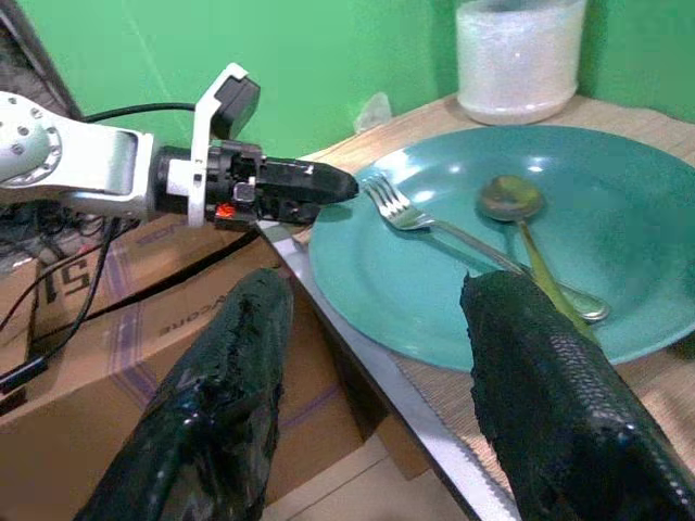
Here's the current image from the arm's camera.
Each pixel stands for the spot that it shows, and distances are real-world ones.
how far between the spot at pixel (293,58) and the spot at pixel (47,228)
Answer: around 84.9 centimetres
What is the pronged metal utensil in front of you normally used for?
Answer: Picking up food to eat
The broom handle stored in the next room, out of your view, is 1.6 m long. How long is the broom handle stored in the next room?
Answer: 1.6 m
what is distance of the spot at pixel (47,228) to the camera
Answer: around 99.0 centimetres
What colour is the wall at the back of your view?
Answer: Green
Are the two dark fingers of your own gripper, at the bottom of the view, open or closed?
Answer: Open
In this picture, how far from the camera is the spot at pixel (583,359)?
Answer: around 6.4 centimetres
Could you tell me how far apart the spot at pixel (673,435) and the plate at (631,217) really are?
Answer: around 12.9 centimetres
